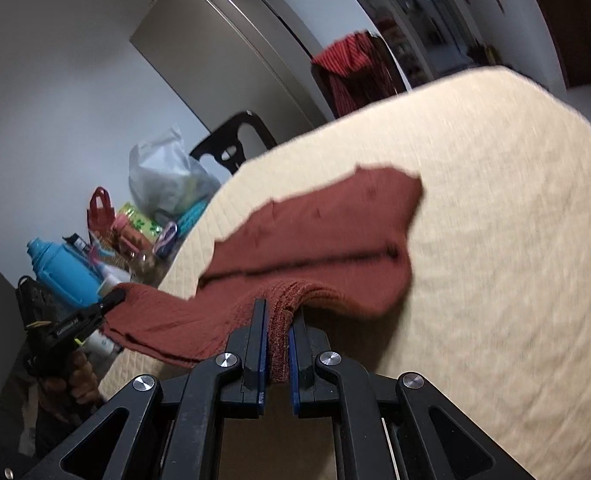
pixel (319, 86) ↔ the blue bottle at (63, 270) distance = 1246mm
sensor-to-blue bottle at (63, 270) distance = 537mm
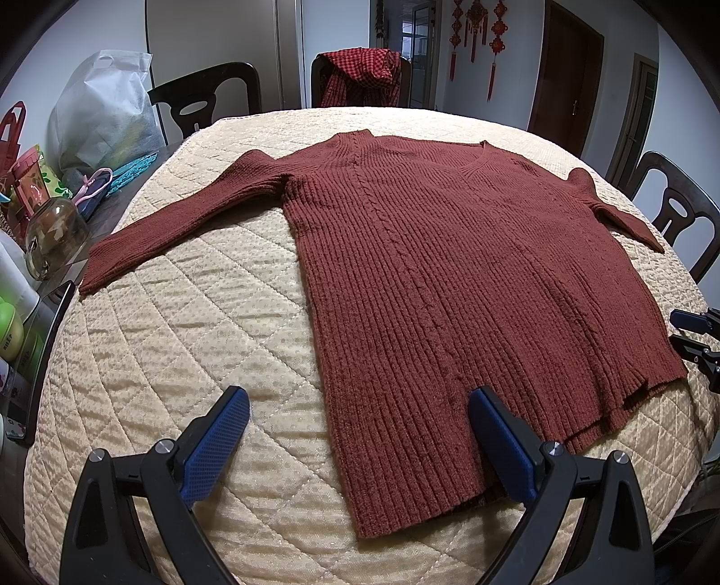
pixel (397, 100) ↔ the rust-red ribbed knit sweater at (450, 270) distance = 1065mm
sensor-to-rust-red ribbed knit sweater at (450, 270) distance = 163mm
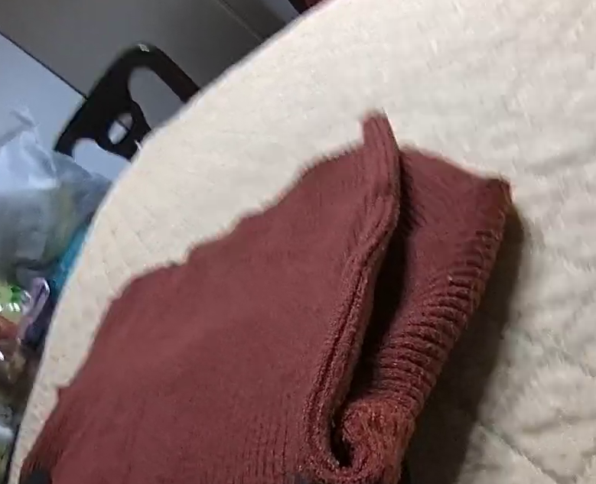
the garment at (229, 345) ↔ pixel (206, 423) distance = 40mm
sensor-to-garment at (229, 345) distance = 210mm
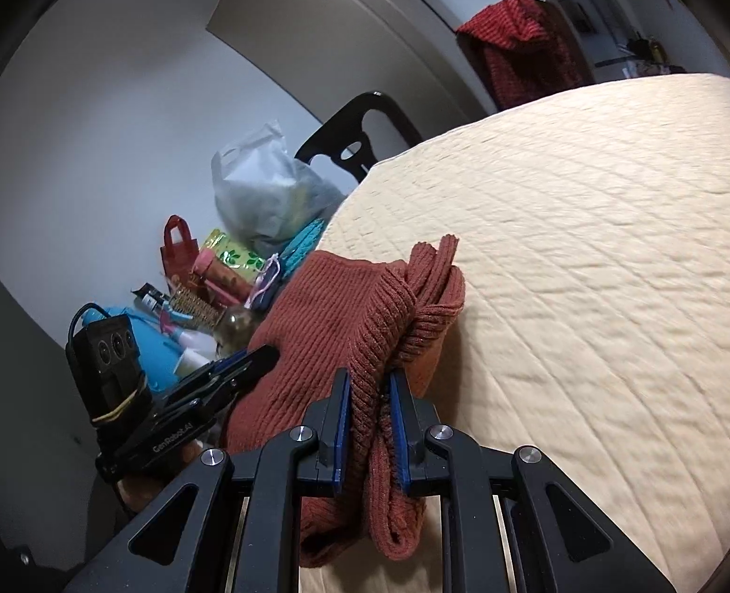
pixel (565, 302) ↔ the plastic bag at (265, 186) distance = 769mm
sensor-to-pixel (141, 298) distance = 594mm
